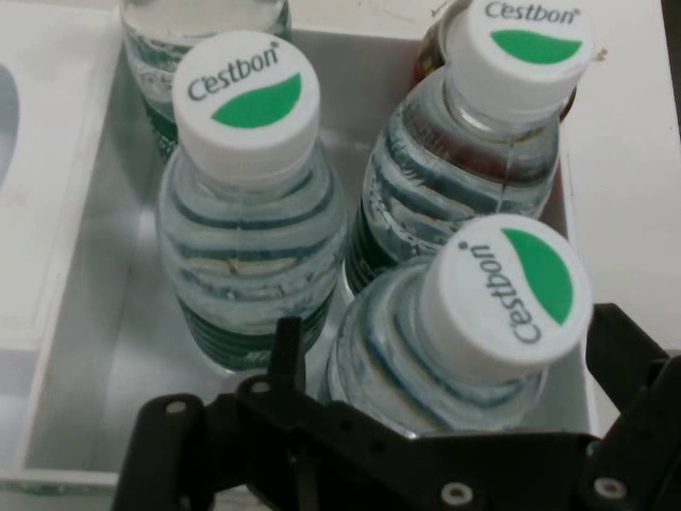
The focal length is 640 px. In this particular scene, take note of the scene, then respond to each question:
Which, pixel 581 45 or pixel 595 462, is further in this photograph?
pixel 581 45

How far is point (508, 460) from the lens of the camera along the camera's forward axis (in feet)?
0.366

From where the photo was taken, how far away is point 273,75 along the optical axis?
0.141m

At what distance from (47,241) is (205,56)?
130mm

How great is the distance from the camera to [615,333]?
0.163 metres

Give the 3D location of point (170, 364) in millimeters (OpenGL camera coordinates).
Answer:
(-78, -51, -297)

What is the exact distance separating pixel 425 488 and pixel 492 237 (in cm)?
5.4

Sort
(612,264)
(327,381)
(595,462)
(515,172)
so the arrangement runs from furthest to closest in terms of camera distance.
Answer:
(612,264)
(327,381)
(515,172)
(595,462)

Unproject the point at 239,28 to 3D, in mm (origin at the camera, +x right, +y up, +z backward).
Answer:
(-33, 74, -210)

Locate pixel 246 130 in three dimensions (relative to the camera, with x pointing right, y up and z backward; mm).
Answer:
(-20, 26, -135)

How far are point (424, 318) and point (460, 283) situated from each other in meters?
0.015

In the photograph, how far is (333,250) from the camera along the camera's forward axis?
19.2 centimetres

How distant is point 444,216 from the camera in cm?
19.8

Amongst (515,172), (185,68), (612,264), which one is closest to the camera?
(185,68)

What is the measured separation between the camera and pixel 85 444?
26.6cm

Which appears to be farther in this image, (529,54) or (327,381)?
(327,381)

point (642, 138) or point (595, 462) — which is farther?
point (642, 138)

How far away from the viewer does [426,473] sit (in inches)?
3.89

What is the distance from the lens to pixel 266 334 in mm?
213

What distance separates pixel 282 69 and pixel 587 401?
0.535 ft

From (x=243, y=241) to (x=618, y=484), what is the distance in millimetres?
106

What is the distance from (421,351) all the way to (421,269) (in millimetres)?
24

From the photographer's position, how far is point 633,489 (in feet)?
0.310
